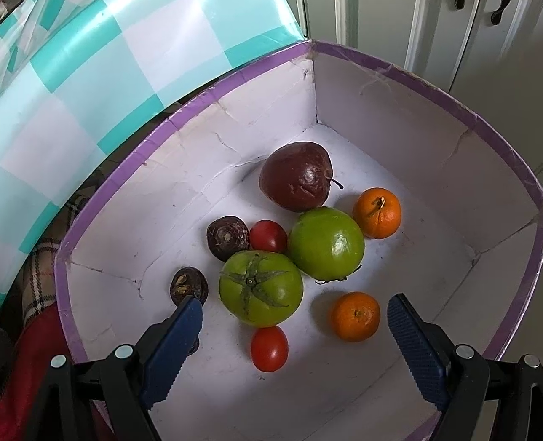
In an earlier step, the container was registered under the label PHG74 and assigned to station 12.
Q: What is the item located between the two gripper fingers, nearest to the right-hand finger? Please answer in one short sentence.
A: It is a small, round, orange fruit or vegetable.
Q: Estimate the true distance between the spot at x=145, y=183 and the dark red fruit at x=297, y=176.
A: Roughly 13 centimetres.
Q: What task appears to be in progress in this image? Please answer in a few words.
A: Picking produce from a container
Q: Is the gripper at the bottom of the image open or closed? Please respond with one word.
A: Open
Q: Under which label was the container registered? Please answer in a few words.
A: Label PHG74
